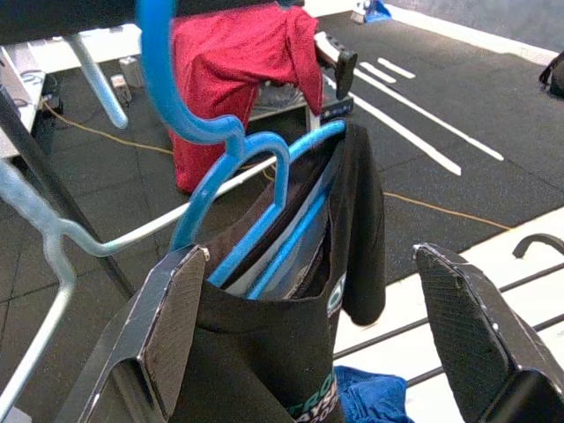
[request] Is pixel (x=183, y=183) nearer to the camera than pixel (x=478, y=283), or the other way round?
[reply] pixel (x=478, y=283)
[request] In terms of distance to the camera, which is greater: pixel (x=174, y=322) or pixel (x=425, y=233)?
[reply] pixel (x=425, y=233)
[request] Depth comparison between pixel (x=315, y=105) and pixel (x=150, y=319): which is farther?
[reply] pixel (x=315, y=105)
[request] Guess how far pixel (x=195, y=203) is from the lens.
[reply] approximately 13.0 centimeters
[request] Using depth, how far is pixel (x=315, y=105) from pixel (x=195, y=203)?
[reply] approximately 111.8 centimeters
